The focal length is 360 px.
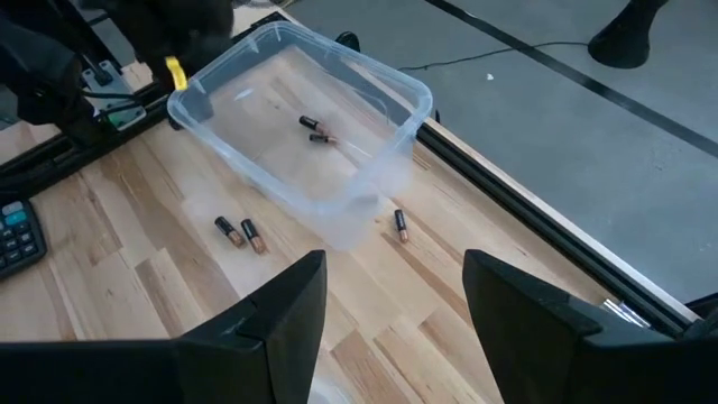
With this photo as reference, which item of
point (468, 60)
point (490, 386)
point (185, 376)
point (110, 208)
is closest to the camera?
point (185, 376)

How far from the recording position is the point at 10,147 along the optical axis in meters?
0.60

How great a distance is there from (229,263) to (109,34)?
2.51m

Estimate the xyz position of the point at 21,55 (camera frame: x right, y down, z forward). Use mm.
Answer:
(-404, -173, 424)

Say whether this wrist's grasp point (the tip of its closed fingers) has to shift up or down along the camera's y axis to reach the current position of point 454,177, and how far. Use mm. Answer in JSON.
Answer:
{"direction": "up", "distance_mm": 53}

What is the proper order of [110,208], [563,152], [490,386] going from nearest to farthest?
[490,386], [110,208], [563,152]

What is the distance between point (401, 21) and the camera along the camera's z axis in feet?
6.98

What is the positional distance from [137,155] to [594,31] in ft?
7.40

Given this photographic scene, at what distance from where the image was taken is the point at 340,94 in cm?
59.9

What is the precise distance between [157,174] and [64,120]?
0.13m

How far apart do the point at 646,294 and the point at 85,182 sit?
758 millimetres

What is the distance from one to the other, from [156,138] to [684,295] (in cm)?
161.1

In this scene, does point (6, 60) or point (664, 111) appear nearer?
point (6, 60)

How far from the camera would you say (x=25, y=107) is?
18.21 inches

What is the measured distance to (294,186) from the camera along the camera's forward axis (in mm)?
514

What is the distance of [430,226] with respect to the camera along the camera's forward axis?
0.47 m

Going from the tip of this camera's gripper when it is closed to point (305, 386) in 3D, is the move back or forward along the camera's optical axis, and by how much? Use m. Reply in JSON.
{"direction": "back", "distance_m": 0.026}

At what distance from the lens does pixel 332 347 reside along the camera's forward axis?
0.40 meters

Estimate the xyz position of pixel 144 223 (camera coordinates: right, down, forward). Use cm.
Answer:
(-30.8, 2.9, 50.3)

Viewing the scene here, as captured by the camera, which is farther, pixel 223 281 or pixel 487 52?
pixel 487 52

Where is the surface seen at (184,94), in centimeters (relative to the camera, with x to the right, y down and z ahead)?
(-21.2, -12.7, 42.4)

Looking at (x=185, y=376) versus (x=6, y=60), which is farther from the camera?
(x=6, y=60)

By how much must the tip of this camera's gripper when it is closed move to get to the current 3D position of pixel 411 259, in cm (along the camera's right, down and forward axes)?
(4.4, 5.0, 33.5)

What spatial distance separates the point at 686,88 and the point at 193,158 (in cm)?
215.0

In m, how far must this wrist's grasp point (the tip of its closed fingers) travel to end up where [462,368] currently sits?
0.32

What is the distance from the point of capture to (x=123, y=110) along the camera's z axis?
1.946 feet

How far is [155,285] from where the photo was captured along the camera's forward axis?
17.92 inches
